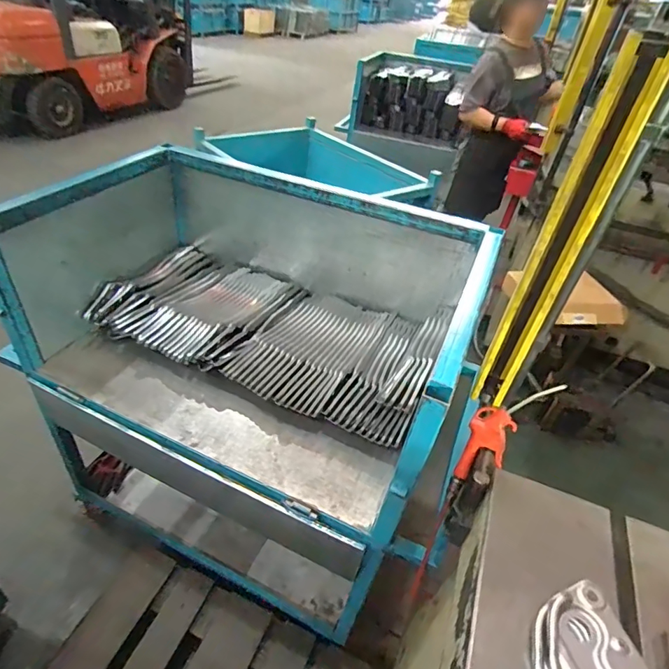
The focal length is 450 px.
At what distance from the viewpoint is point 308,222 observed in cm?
142.9

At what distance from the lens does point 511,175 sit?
2.679m

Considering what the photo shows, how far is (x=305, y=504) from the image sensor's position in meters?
0.918

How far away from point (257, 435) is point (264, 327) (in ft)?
1.049

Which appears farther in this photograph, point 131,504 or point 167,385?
point 131,504

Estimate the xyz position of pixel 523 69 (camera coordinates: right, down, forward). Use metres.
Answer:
(0.931, -1.315, 2.385)

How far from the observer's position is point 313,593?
1.335m

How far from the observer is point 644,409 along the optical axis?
91.95 inches

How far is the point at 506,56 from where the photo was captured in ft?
7.594

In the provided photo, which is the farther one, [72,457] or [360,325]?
[72,457]

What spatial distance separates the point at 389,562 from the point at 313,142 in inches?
87.64

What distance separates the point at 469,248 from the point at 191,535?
1.255 m

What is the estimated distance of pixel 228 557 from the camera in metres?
1.391

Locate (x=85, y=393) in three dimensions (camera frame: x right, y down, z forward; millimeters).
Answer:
(-647, 154, 1116)

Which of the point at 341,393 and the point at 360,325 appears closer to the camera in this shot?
the point at 341,393

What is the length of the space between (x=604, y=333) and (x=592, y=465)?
70.4 centimetres

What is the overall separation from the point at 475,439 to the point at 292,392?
0.480 m

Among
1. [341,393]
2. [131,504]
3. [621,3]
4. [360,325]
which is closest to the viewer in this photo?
[341,393]

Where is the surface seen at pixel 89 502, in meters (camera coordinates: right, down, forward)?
(-0.884, 0.603, 1.528)

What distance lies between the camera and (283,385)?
111.6 cm

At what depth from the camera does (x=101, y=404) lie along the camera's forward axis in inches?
42.78

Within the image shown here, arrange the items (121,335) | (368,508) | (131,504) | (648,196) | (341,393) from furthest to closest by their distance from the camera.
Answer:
(648,196)
(131,504)
(121,335)
(341,393)
(368,508)

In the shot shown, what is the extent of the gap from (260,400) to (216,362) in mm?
152
